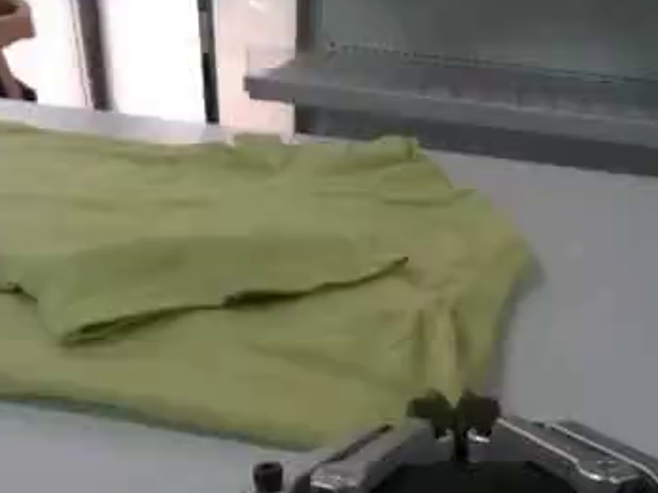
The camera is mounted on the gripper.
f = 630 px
How far off is the spot at (256, 201) from whoever took this picture (cm)? Roughly is fine. Write numbers in words. -> forty-three centimetres
Can you measure the spot at (63, 352) to the T-shirt @ (146, 274) (cm)? Roughly is fine. Write numbers in words. -> six centimetres
I want the one farther from the camera, the spot at (152, 357) or the T-shirt @ (146, 274). -> the T-shirt @ (146, 274)
Distance of the spot at (277, 442) from the lens (cm)? Roughly is fine. Write numbers in words. -> twenty-two centimetres
